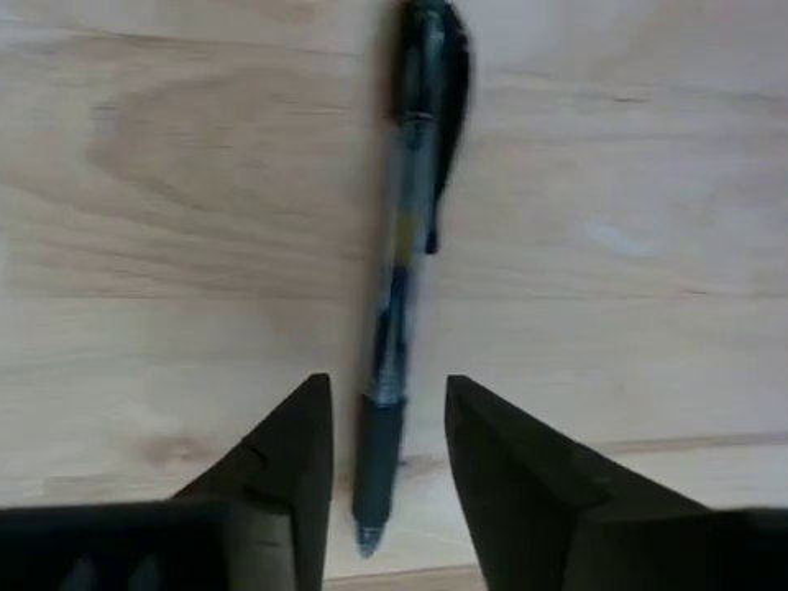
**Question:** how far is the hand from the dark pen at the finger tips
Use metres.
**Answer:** approximately 0.063 m

